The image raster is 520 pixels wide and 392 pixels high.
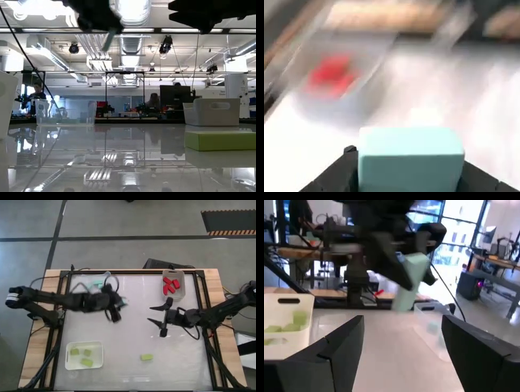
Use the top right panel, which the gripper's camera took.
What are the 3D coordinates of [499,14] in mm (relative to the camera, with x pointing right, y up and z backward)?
(89, 67, -229)

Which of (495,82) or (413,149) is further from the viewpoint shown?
(495,82)

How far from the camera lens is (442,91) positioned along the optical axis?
1.768ft

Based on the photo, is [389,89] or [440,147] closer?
[440,147]

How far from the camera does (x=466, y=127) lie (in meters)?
0.458

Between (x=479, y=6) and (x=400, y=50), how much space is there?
0.458 meters

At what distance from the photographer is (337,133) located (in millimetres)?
462

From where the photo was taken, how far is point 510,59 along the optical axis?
24.04 inches

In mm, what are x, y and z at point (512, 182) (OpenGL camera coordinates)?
(168, -122, -368)

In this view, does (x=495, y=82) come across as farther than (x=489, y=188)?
Yes

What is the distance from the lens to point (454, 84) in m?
0.556

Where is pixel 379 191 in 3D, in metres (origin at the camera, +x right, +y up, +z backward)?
(-0.004, -0.030, -0.080)

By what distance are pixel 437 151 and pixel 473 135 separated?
388 millimetres

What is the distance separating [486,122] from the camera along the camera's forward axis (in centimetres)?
46.2

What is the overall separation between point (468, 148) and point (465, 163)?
1.153 feet

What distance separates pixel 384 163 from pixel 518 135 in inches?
16.48

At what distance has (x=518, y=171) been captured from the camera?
382mm

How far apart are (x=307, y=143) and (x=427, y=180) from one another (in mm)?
407

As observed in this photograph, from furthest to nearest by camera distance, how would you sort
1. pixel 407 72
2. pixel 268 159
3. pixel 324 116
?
1. pixel 407 72
2. pixel 324 116
3. pixel 268 159

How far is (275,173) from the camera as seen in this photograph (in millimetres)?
402

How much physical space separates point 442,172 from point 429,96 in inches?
17.98

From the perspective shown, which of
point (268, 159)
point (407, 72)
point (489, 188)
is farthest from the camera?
point (407, 72)

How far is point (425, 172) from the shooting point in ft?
0.255
